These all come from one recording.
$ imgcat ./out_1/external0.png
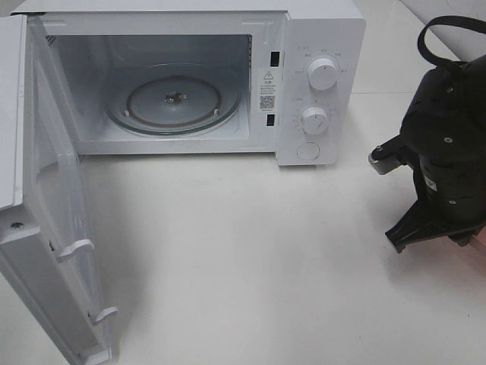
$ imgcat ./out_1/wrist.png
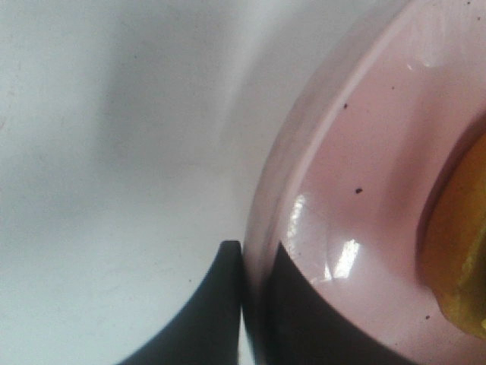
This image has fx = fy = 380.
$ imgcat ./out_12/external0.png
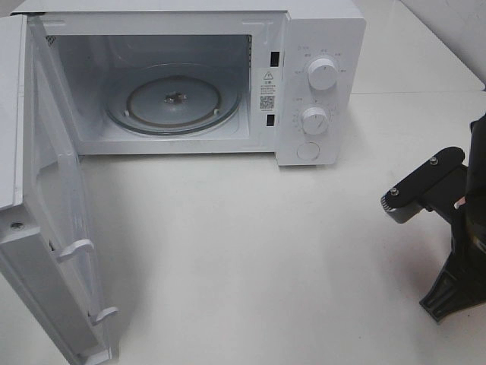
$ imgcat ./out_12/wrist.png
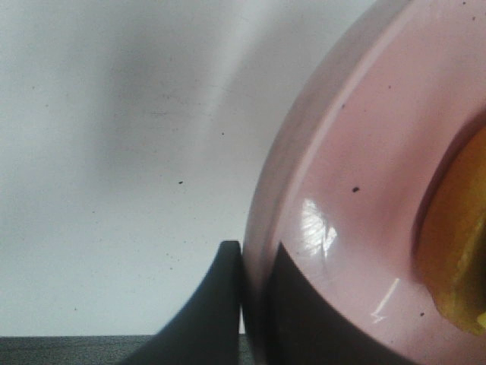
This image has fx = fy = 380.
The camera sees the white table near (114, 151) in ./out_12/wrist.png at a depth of 16.9 cm.
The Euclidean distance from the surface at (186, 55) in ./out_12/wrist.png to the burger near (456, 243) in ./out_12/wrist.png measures 13.3 cm.
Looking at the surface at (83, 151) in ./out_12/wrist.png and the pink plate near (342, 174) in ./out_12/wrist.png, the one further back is the surface at (83, 151) in ./out_12/wrist.png.
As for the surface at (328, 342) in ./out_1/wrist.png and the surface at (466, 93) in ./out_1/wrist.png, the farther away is the surface at (466, 93) in ./out_1/wrist.png.
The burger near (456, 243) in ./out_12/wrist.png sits 13.8 cm from the camera.
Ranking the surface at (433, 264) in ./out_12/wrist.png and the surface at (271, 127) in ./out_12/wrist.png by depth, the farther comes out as the surface at (271, 127) in ./out_12/wrist.png.
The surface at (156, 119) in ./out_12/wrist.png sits 17.3 cm from the camera.
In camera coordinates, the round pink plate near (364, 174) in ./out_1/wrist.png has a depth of 13.5 cm.
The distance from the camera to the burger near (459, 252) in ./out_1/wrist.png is 13.9 cm.
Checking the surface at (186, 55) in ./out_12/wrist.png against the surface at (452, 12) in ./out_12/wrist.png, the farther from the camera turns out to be the surface at (186, 55) in ./out_12/wrist.png.
